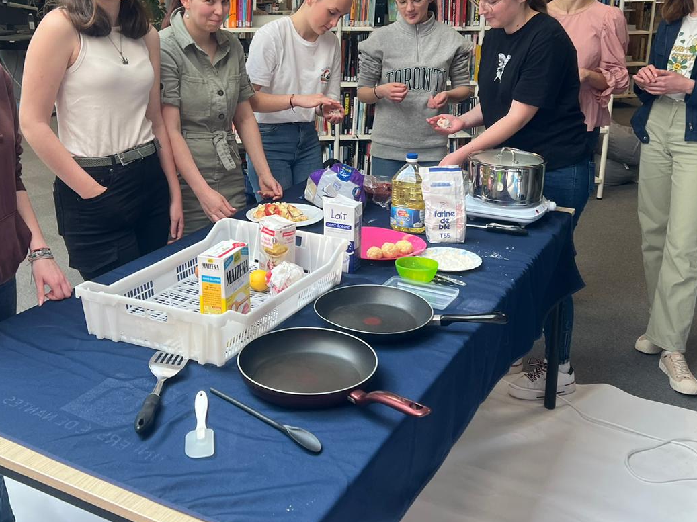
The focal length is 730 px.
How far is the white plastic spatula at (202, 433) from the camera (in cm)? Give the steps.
Opposite edges: (199, 390), (199, 458)
Physical span ≈ 10.6 cm
Apparent span = 458 - 390 = 68 px
Distance from the camera = focal length × physical span / apparent span = 730 × 10.6 / 68 = 113.8 cm
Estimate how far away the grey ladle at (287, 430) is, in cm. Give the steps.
Opposite edges: (211, 387), (320, 453)
Physical span ≈ 19.7 cm
Apparent span = √((320 - 211)² + (453 - 387)²) = 127 px
Distance from the camera = focal length × physical span / apparent span = 730 × 19.7 / 127 = 113.2 cm
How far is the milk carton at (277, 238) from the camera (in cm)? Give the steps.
Opposite edges: (271, 214), (271, 270)
Physical span ≈ 13.2 cm
Apparent span = 270 - 214 = 56 px
Distance from the camera = focal length × physical span / apparent span = 730 × 13.2 / 56 = 172.1 cm
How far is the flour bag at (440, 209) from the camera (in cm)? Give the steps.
Opposite edges: (442, 165), (448, 243)
Physical span ≈ 21.7 cm
Apparent span = √((448 - 442)² + (243 - 165)²) = 78 px
Distance from the camera = focal length × physical span / apparent span = 730 × 21.7 / 78 = 203.1 cm
